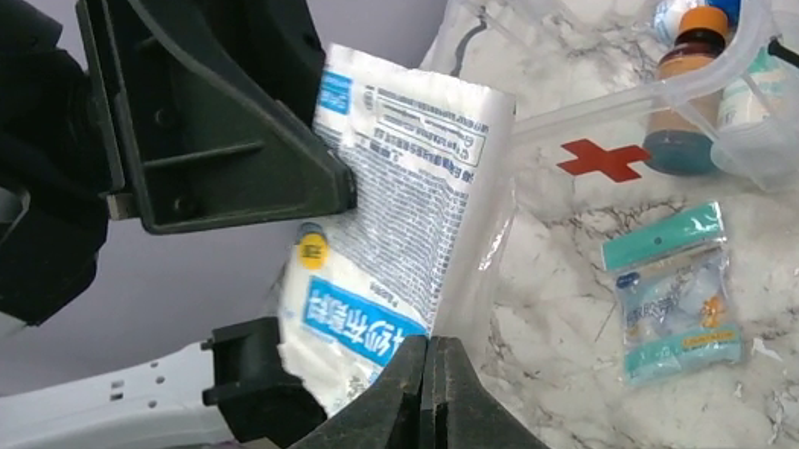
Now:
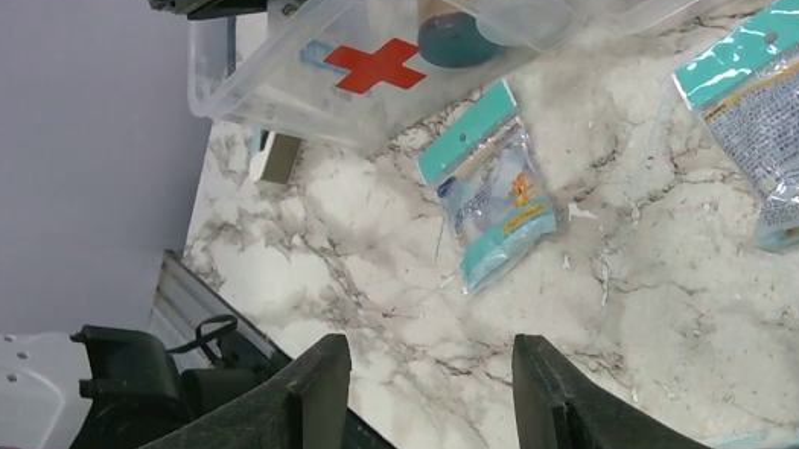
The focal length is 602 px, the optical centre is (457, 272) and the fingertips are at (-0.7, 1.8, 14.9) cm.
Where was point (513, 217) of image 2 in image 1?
[698, 335]
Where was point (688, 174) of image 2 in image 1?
out of view
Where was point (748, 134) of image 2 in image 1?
out of view
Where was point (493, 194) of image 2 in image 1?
[680, 305]
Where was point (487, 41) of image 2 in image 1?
[712, 164]
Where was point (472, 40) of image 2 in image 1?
[694, 156]
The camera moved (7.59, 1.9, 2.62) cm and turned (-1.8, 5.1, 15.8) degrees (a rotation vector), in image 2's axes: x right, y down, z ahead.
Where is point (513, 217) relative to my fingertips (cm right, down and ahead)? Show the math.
Match in image 1: (698, 335)
Lens distortion: small
With the camera's turn undone = (698, 335) rotated by (1.8, -5.1, -15.8) degrees = (643, 256)
Parallax in x = 643 - 513 = 130 px
Pixels from centre = 643 - 457 = 186 px
Depth = (focal length · move right - pixels from centre · move ahead) / parallax = (602 · 7.59 - 186 · 2.62) / 130 = (4569.18 - 487.32) / 130 = 4081.86 / 130 = 31.4 cm
Right of the camera = (x - centre x) · depth / focal length = (513 - 457) · 31.4 / 602 = 2.9 cm
Down from the camera = (y - centre y) · depth / focal length = (217 - 272) · 31.4 / 602 = -2.9 cm
Offset = (right, down, depth) - fingertips = (2.9, -2.9, 31.4) - (-0.7, 1.8, 14.9) = (3.6, -4.7, 16.5) cm
Would closing now pinch that exact spot? no
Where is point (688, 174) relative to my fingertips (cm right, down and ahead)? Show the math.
Match in image 1: out of view, so can't triangulate
Depth ≈ 26.2 cm
Right of the camera = (x - centre x) · depth / focal length = (688 - 457) · 26.2 / 602 = 10.1 cm
Down from the camera = (y - centre y) · depth / focal length = (174 - 272) · 26.2 / 602 = -4.3 cm
Offset = (right, down, depth) - fingertips = (10.1, -4.3, 26.2) - (-0.7, 1.8, 14.9) = (10.8, -6.1, 11.3) cm
Would closing now pinch that exact spot? no
